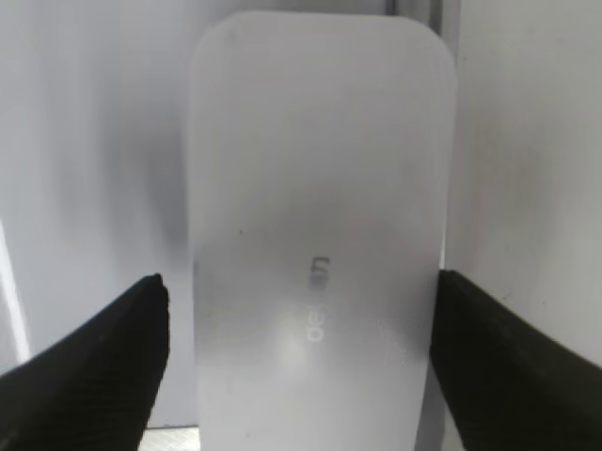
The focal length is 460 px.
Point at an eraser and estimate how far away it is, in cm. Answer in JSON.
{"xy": [320, 236], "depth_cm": 11.3}
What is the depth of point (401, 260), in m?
0.116
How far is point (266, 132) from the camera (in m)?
0.107
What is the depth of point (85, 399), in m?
0.077
